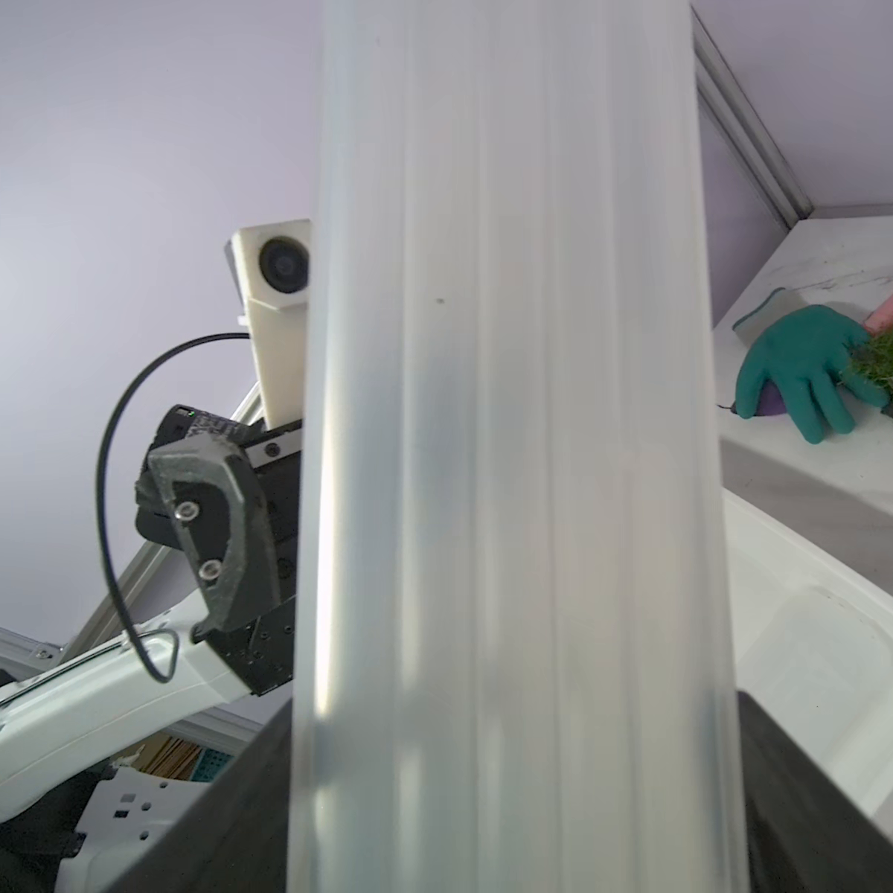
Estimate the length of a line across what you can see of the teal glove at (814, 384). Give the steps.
Real size ≈ 11.3 cm
Edge pixels: (798, 428), (840, 314)
Apparent size = √((840 - 798)² + (428 - 314)²) = 121 px
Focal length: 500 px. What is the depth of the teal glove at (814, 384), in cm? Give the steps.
Depth = focal length × real size / apparent size = 500 × 11.3 / 121 = 46.7 cm
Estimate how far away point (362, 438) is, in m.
0.080
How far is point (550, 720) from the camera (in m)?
0.075
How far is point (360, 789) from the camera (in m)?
0.075
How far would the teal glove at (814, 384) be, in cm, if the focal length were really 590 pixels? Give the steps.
Depth = focal length × real size / apparent size = 590 × 11.3 / 121 = 55.1 cm
